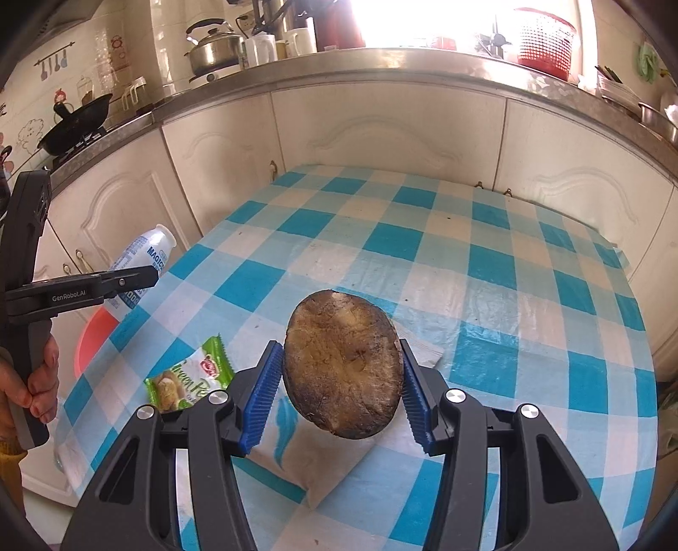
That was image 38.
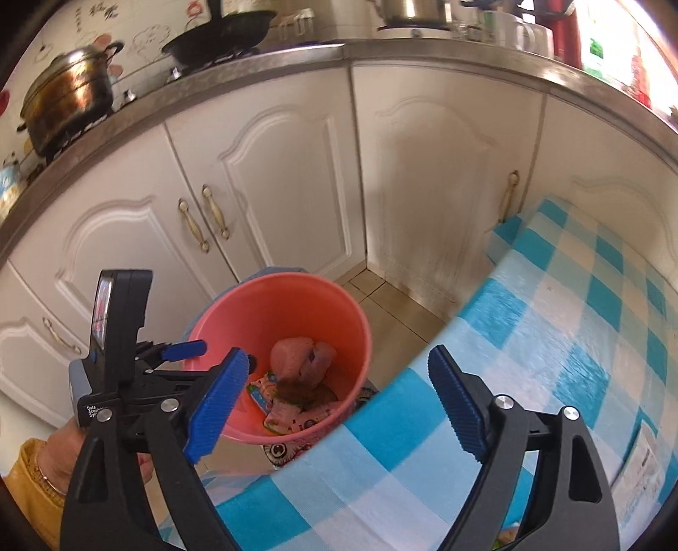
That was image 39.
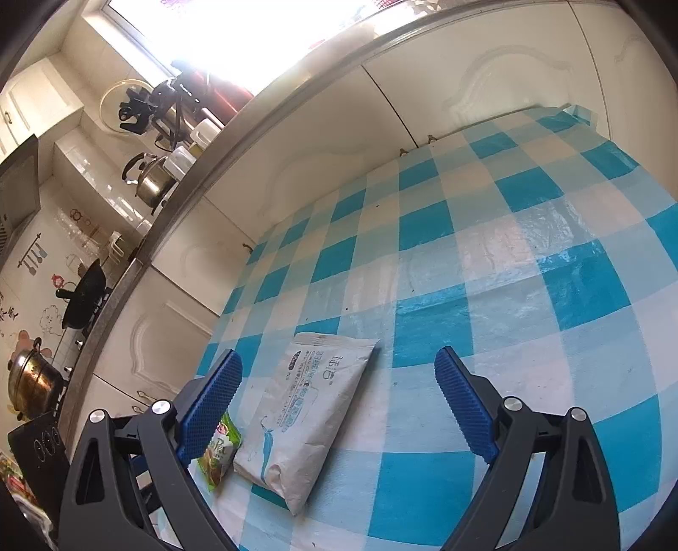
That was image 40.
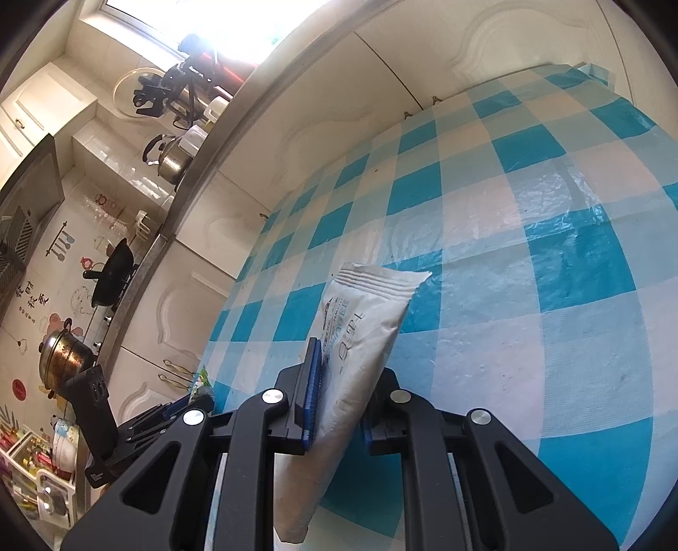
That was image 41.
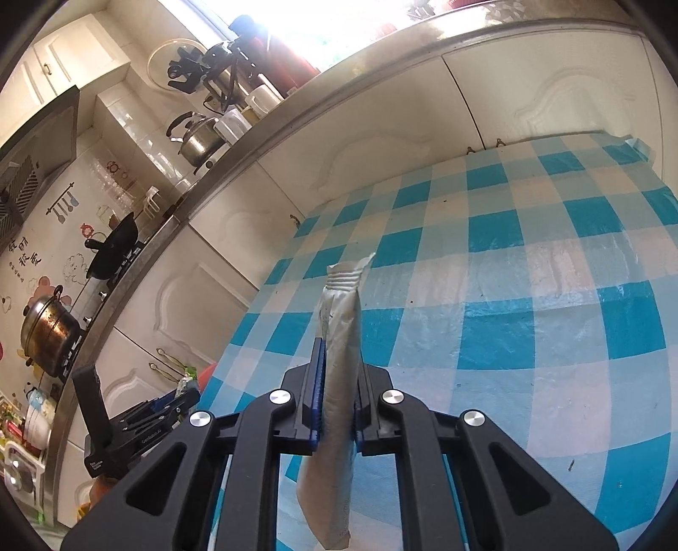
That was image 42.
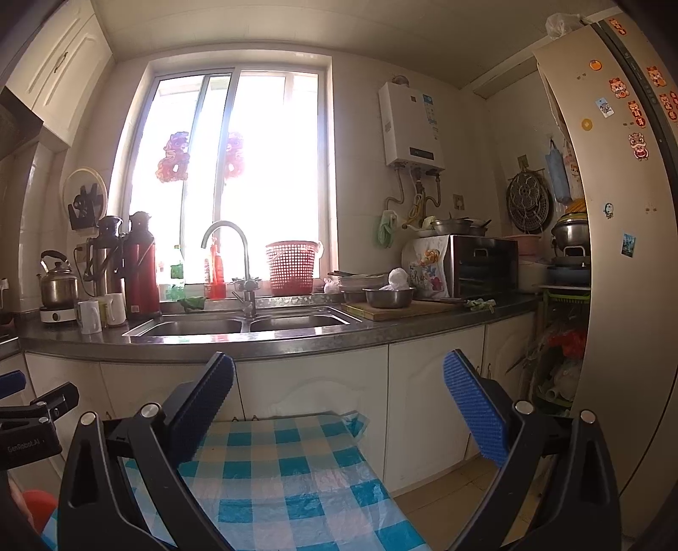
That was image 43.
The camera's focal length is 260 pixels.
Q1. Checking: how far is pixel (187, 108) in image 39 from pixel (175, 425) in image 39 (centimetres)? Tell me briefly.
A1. roughly 46.8 centimeters

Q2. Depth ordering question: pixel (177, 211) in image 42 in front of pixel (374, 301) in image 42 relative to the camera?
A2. no

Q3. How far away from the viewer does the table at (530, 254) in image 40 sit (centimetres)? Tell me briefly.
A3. The depth is 14.8 centimeters.

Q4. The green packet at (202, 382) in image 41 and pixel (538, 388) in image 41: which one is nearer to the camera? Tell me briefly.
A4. Pixel (538, 388) in image 41 is in front.

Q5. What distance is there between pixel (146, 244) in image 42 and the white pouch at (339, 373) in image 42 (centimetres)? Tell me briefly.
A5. The distance is about 79.3 centimeters.

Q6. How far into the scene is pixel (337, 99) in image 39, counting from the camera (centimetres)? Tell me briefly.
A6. It's about 49.1 centimeters away.

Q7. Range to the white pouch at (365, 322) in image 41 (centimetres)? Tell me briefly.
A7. Estimated at 8.8 centimeters.

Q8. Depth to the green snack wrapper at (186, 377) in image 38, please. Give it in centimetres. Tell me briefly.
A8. 15.4 centimeters from the camera.

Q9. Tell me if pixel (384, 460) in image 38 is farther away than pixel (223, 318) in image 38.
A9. no

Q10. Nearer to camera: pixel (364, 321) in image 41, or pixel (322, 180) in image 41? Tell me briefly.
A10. That's pixel (364, 321) in image 41.

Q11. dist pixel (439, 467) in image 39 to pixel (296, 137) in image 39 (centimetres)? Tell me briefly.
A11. Roughly 57.8 centimeters.

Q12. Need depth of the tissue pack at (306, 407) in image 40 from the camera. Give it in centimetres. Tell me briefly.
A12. Its depth is about 16.9 centimeters.

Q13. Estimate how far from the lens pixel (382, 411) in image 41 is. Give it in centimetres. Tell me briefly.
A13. 7.8 centimeters.

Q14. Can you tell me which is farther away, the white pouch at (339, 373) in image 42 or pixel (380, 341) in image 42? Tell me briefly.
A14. Pixel (380, 341) in image 42, I'd say.

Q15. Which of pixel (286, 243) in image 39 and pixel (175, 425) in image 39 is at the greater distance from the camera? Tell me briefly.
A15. That would be pixel (286, 243) in image 39.

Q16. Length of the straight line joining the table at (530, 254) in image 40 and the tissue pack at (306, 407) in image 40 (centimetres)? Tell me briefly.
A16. My estimate is 19.3 centimeters.

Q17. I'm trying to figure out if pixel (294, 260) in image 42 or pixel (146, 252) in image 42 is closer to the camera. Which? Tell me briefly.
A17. Should be pixel (294, 260) in image 42.

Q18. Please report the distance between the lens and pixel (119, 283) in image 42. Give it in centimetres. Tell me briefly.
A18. Roughly 53.0 centimeters from the viewpoint.

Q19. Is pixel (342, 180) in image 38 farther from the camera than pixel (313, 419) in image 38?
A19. yes

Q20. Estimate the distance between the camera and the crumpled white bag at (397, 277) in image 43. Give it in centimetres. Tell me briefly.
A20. Close to 83.6 centimeters.

